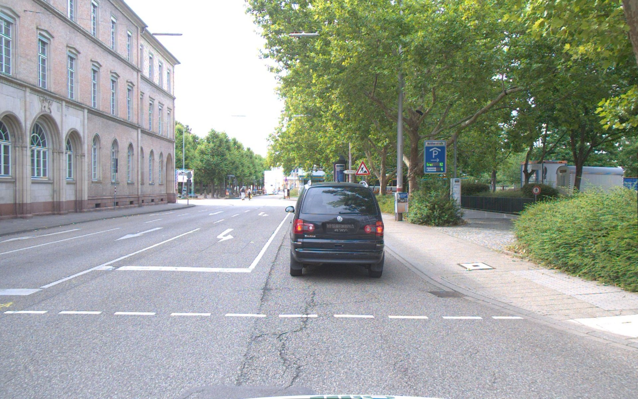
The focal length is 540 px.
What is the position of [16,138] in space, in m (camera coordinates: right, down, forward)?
(-14.01, -2.51, 24.39)

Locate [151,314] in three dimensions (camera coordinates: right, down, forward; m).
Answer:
(-2.27, 1.47, 7.03)

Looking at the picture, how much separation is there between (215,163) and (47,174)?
48757mm

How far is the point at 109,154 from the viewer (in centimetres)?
3526

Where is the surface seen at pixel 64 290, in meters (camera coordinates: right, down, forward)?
(-4.06, 1.40, 8.41)

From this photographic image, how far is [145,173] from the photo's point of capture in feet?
145

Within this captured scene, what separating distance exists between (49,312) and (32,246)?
8.90 metres

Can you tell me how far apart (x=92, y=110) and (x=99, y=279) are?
25535 mm

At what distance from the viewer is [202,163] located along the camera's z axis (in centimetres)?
7658

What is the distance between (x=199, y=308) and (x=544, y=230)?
7280mm

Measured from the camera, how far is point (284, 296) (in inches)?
330

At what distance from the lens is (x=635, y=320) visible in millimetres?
6759

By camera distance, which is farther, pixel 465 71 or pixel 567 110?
pixel 567 110

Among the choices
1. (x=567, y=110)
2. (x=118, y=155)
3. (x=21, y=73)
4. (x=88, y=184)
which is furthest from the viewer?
(x=118, y=155)

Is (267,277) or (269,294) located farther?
(267,277)

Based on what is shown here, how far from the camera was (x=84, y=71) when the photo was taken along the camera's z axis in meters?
31.2

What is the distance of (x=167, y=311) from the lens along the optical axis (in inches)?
279

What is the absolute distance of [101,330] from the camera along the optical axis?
6098 mm

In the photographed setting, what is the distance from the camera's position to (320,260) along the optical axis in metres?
9.04

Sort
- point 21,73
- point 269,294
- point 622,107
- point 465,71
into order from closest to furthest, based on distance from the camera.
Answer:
1. point 269,294
2. point 622,107
3. point 465,71
4. point 21,73

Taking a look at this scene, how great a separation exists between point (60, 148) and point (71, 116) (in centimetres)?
232

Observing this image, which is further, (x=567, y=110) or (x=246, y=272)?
(x=567, y=110)

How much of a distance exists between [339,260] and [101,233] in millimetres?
11986
